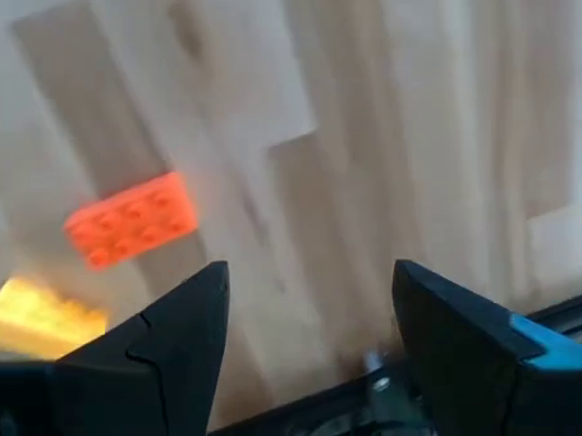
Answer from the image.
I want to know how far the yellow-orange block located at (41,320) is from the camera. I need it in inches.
Estimated at 9.5 inches.
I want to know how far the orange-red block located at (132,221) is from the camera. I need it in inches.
Estimated at 8.8 inches.
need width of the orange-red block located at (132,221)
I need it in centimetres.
About 3.5 centimetres across.
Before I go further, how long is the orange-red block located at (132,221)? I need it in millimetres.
About 68 millimetres, I think.
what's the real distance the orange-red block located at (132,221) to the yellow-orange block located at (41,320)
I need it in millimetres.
I get 85 millimetres.
